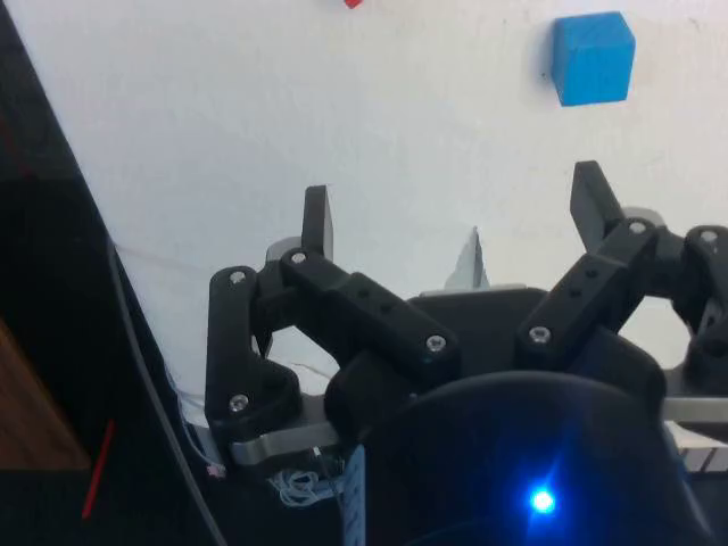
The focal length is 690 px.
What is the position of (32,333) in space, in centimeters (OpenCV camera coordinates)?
(-60.1, 8.8, 125.6)

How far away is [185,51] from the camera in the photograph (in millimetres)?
566

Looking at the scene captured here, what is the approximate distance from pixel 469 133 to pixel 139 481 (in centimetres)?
83.1

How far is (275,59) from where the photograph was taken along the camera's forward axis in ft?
1.86

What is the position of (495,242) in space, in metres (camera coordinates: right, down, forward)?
(0.132, -0.043, 0.708)

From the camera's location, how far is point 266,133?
619 mm

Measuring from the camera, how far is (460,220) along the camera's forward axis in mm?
687

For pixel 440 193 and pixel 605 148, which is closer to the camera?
pixel 605 148

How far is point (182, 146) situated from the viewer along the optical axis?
632 mm

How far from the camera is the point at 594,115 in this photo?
0.60m

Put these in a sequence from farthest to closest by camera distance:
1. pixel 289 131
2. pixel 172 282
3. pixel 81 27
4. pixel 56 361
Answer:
pixel 56 361 → pixel 172 282 → pixel 289 131 → pixel 81 27

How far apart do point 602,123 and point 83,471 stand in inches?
38.20

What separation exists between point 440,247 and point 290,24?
0.27 meters

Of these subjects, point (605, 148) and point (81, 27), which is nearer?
point (81, 27)

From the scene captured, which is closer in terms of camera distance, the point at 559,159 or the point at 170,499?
the point at 559,159

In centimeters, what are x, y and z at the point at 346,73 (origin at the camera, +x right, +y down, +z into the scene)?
(-1.6, -17.6, 57.5)

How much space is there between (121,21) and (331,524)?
798 mm

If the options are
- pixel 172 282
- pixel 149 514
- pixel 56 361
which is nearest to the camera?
pixel 172 282

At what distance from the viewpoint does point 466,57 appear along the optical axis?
56.2cm

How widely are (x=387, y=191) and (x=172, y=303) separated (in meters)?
0.29

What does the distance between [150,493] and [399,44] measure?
860mm

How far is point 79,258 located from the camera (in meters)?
1.35

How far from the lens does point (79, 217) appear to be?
1.41m
